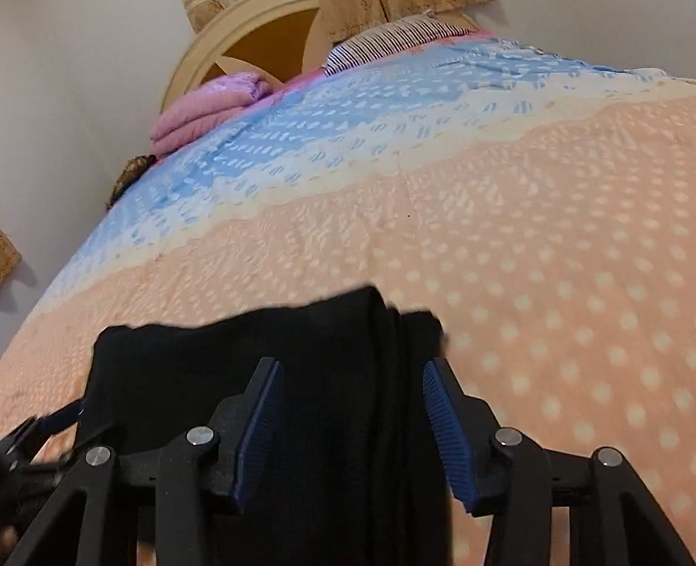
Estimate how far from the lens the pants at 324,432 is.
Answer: The estimated depth of the pants at 324,432 from the camera is 15.6 centimeters.
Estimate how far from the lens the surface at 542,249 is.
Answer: The estimated depth of the surface at 542,249 from the camera is 19.1 centimeters.
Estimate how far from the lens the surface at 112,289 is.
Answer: The estimated depth of the surface at 112,289 from the camera is 52.5 centimeters.
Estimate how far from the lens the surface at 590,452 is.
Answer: The estimated depth of the surface at 590,452 from the camera is 11.1 centimeters.
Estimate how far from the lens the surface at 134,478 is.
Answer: The estimated depth of the surface at 134,478 from the camera is 6.2 centimeters.
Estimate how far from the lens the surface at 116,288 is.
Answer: The estimated depth of the surface at 116,288 from the camera is 52.1 centimeters.
